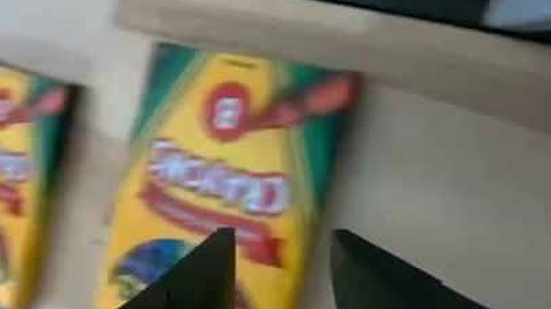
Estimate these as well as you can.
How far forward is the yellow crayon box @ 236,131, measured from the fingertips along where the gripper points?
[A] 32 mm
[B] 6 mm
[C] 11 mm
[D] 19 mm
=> A
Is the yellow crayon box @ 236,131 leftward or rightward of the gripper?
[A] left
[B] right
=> A
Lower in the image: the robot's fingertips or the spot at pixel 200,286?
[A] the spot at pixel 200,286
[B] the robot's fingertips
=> A
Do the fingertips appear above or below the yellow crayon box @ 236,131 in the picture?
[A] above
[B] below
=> B
